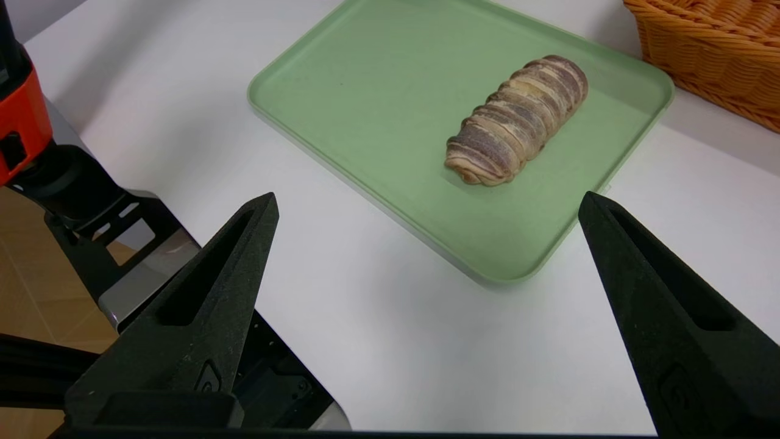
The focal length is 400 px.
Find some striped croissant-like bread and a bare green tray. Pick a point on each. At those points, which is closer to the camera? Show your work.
Striped croissant-like bread: at (507, 130), depth ≈ 33.1 cm
Bare green tray: at (372, 90), depth ≈ 43.5 cm
Comparison: 33.1 < 43.5
Closer: striped croissant-like bread
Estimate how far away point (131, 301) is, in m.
0.492
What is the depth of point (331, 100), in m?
0.438
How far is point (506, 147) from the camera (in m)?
0.328
